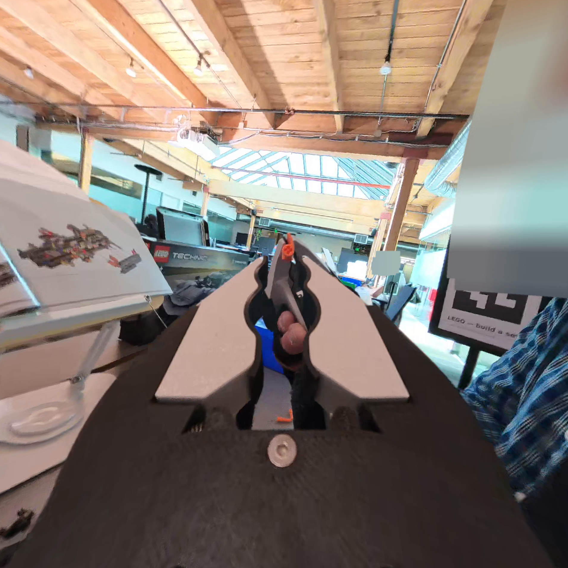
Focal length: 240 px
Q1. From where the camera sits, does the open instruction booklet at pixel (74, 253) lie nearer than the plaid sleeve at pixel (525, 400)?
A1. Nope.

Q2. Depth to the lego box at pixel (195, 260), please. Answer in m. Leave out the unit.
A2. 0.68

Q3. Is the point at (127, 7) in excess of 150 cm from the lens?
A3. Yep.

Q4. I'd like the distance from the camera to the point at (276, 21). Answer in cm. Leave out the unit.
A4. 260

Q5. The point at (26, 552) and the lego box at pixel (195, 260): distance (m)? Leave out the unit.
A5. 0.68

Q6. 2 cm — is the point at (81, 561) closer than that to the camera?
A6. Nope.

